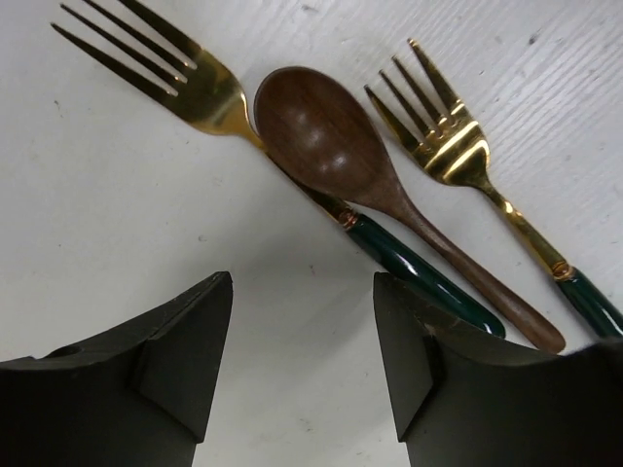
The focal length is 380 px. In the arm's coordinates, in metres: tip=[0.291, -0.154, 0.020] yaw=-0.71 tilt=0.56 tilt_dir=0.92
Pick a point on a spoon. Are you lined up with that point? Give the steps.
Spoon: pixel (321, 136)
Going straight down, the gripper lands at: (300, 273)
Gap right in the picture ≈ 0.009 m
Gap up in the picture ≈ 0.055 m
Picture right, in the arm's axes = (cos(yaw), sin(yaw)) = (cos(-0.71), sin(-0.71)) = (0.758, -0.652)
Picture up, in the arm's axes = (-sin(yaw), cos(yaw)) = (0.652, 0.758)
Move = gap right × picture right + gap up × picture up = 0.009 × (0.758, -0.652) + 0.055 × (0.652, 0.758) = (0.043, 0.036) m
Target = tip + move = (0.291, -0.154) + (0.043, 0.036) = (0.334, -0.118) m
Distance to move = √(0.043² + 0.036²) = 0.056 m
Lined up (within 0.02 m)? 0.056 ≥ 0.02, so no
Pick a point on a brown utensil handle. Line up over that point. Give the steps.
Brown utensil handle: pixel (531, 323)
Going straight down, the gripper lands at: (300, 273)
Gap right in the picture ≈ 0.096 m
Gap up in the picture ≈ -0.021 m
Picture right, in the arm's axes = (cos(yaw), sin(yaw)) = (cos(-0.71), sin(-0.71)) = (0.758, -0.652)
Picture up, in the arm's axes = (-sin(yaw), cos(yaw)) = (0.652, 0.758)
Move = gap right × picture right + gap up × picture up = 0.096 × (0.758, -0.652) + (-0.021) × (0.652, 0.758) = (0.059, -0.079) m
Target = tip + move = (0.291, -0.154) + (0.059, -0.079) = (0.350, -0.233) m
Distance to move = √(0.059² + (-0.079)²) = 0.099 m
Lined up before moving (within 0.02 m)? 0.099 ≥ 0.02, so no
